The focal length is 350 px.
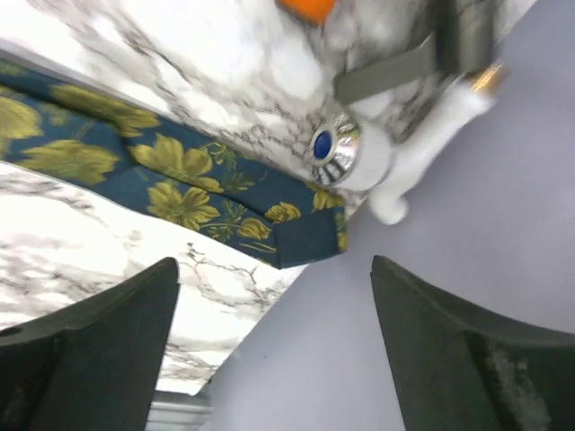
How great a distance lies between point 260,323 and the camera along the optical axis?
1.102 ft

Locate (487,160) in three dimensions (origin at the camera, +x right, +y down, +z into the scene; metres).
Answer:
(0.112, -0.032, 0.198)

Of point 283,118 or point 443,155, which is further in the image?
point 443,155

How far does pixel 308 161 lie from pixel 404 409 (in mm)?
144

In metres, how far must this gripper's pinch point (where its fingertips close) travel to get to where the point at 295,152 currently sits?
0.085

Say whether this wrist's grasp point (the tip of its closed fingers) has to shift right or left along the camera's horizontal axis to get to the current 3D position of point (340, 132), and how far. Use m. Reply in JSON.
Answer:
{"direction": "right", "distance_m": 0.031}

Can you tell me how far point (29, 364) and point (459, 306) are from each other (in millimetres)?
93

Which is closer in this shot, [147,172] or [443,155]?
[147,172]

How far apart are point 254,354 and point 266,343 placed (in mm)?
21

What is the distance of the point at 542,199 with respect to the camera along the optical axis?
166mm

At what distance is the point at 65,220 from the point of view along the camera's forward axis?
0.214m

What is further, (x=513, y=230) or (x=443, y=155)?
(x=443, y=155)

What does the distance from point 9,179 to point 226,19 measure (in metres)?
0.147

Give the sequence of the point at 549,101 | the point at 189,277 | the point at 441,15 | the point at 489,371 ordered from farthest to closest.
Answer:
1. the point at 189,277
2. the point at 549,101
3. the point at 441,15
4. the point at 489,371

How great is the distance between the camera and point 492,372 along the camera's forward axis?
6.1cm

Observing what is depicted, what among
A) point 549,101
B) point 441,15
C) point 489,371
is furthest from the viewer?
point 549,101

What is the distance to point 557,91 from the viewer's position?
177 millimetres

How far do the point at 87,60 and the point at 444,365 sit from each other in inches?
7.39

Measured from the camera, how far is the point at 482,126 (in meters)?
0.208

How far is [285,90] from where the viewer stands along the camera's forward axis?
7.34 inches

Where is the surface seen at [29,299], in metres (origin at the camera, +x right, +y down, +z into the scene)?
(-0.186, 0.059, 0.249)

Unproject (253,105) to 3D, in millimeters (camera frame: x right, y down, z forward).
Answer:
(-19, -60, 189)

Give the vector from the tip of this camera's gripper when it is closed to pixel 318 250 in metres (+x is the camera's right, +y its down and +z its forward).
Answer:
(0.026, 0.003, 0.093)

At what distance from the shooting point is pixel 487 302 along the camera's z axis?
0.173 meters

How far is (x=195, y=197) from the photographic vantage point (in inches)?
8.19

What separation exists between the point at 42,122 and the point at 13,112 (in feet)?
0.038

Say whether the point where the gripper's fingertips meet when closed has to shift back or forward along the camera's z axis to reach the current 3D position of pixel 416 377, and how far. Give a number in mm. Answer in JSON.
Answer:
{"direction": "back", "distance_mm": 50}
